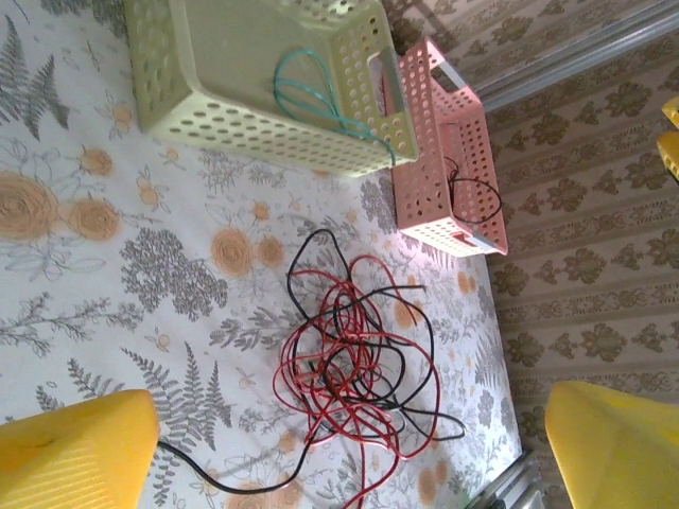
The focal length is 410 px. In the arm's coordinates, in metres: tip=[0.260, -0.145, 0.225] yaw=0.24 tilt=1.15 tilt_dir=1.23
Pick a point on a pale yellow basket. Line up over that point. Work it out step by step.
Pale yellow basket: at (206, 55)
Where the gripper would land: (41, 427)
Error right in the image ≈ 0.044 m
Error up in the image ≈ 0.302 m
Image right, in the arm's axes = (cos(yaw), sin(yaw)) = (cos(0.24), sin(0.24)) = (0.971, 0.238)
Image up, in the arm's axes = (-sin(yaw), cos(yaw)) = (-0.238, 0.971)
Move = error right · image right + error up · image up = 0.044 · (0.971, 0.238) + 0.302 · (-0.238, 0.971) = (-0.029, 0.304) m
Target = tip + move = (0.260, -0.145) + (-0.029, 0.304) = (0.231, 0.159) m
Distance to move = √((-0.029)² + 0.304²) = 0.305 m
Lined up already (within 0.02 m)? 0.305 ≥ 0.02, so no
